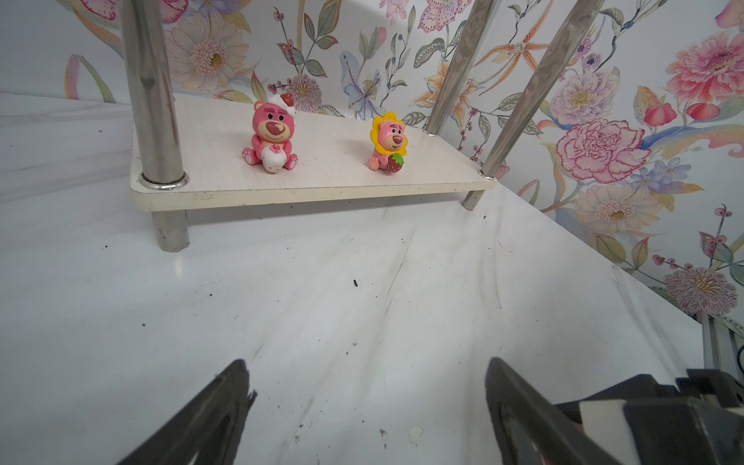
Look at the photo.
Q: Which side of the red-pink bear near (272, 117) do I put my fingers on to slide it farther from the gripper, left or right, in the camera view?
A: right
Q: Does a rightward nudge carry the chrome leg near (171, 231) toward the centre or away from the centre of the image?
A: toward the centre
